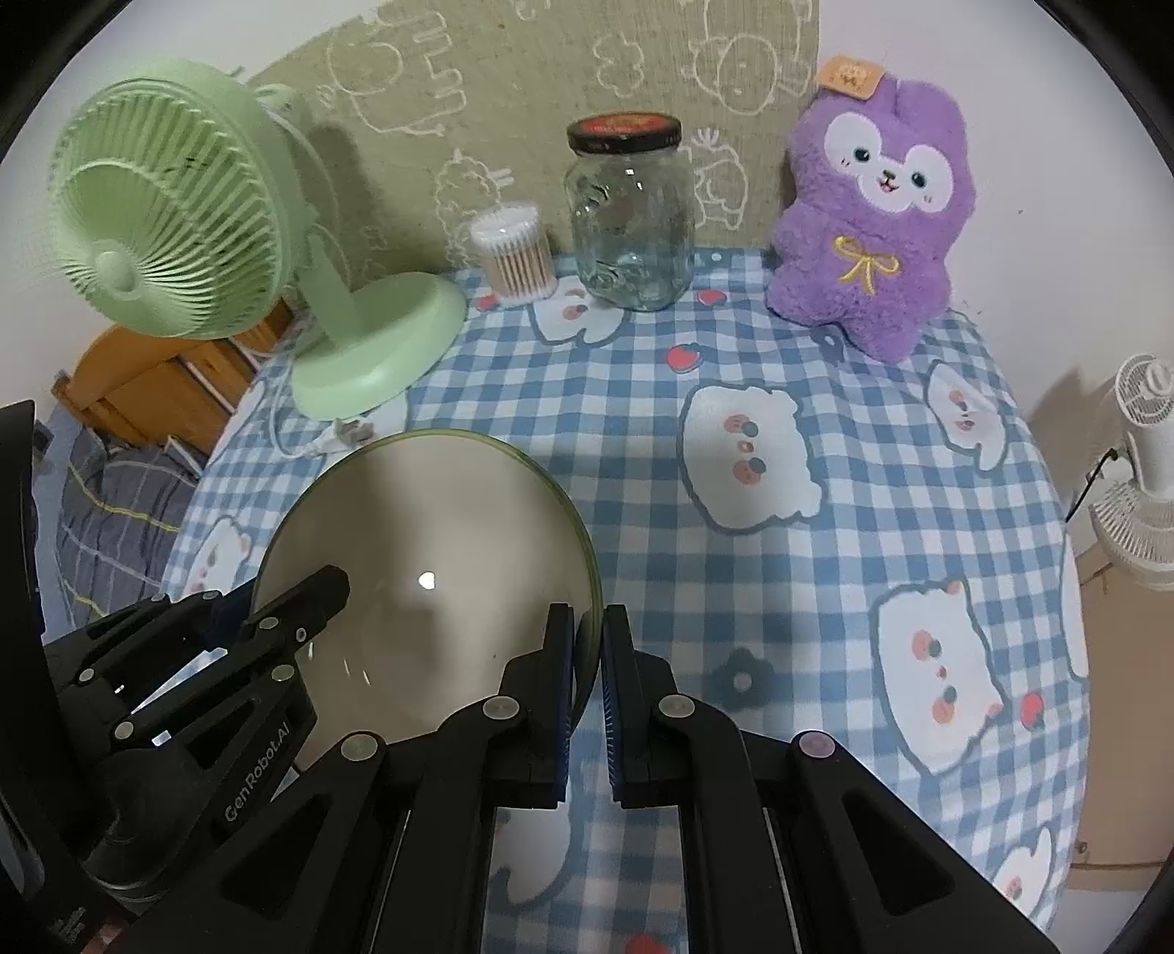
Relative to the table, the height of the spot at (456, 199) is 74 mm.
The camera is 208 mm above the table.
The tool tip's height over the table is 79 mm.
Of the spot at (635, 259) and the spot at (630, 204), the spot at (630, 204) is higher.
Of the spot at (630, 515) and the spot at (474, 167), the spot at (474, 167) is higher.
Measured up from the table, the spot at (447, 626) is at 44 mm.
